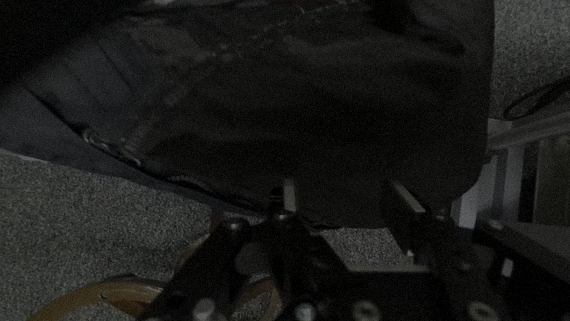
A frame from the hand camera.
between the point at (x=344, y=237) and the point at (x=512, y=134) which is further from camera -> point at (x=344, y=237)
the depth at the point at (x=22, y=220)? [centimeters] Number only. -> 88.4
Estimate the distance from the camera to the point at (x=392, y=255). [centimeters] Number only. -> 84.3
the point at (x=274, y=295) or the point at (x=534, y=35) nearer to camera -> point at (x=274, y=295)
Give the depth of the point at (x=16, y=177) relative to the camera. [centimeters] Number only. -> 90.0
